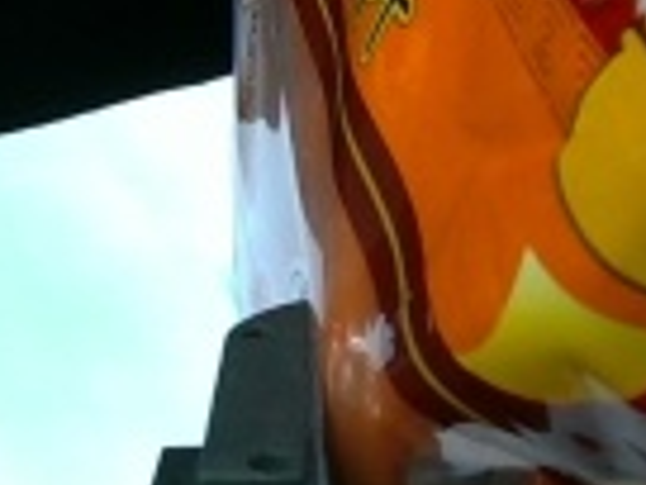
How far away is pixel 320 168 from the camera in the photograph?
3.77 inches

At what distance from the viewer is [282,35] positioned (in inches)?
4.48

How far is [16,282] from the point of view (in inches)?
19.86

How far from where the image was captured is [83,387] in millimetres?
449

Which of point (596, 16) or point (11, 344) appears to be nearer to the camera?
point (596, 16)

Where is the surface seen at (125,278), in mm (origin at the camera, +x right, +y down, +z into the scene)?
(-96, 18, 506)

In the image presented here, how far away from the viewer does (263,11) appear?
5.03 inches

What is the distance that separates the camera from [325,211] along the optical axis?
94 millimetres

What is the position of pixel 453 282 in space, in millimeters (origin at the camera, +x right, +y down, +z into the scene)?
(9, 3, 69)

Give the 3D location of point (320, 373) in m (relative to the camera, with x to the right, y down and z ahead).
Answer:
(0.000, 0.012, 0.093)

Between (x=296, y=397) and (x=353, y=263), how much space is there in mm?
13

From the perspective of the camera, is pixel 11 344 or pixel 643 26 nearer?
pixel 643 26

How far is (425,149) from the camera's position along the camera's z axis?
75 mm

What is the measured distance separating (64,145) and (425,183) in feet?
1.797

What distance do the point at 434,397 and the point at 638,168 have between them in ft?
0.085

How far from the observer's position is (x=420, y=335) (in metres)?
0.073

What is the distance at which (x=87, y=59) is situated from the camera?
1.064 meters

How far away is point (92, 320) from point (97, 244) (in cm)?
5.7

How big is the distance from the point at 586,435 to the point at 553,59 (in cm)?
2.2

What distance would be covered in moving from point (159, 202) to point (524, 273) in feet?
1.651
